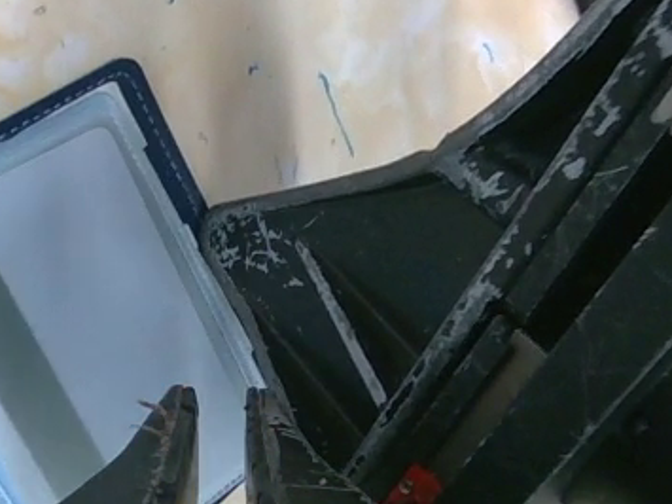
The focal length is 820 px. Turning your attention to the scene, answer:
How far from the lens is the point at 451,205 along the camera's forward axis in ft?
0.47

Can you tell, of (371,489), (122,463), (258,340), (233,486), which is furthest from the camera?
(233,486)

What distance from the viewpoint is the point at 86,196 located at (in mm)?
182

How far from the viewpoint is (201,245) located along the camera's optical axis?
196mm

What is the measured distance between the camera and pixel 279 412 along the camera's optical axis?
13.2 centimetres

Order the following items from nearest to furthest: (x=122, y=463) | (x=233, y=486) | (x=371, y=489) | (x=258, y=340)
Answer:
(x=122, y=463) → (x=371, y=489) → (x=258, y=340) → (x=233, y=486)

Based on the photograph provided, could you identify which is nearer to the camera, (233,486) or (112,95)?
(112,95)

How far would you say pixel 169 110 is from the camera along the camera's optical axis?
197 millimetres

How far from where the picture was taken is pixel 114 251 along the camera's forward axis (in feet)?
0.61

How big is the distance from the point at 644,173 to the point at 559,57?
2.1cm

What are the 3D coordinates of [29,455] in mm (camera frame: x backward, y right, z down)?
(-173, -69, 46)

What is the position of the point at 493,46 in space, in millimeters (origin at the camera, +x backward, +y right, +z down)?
(-272, 48, -64)

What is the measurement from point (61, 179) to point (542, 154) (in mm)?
104

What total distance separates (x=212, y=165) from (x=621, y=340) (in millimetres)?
125

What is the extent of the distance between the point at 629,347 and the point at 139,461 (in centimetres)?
6.3

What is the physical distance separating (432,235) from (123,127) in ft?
0.27

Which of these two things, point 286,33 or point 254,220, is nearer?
point 254,220

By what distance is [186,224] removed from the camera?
198 mm

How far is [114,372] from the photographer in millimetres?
187

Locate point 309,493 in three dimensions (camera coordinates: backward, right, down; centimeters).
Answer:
(-9.5, -0.3, 2.9)

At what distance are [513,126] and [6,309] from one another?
0.11 m

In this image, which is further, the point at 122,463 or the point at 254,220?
the point at 254,220

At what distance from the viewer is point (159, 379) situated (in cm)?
19.4
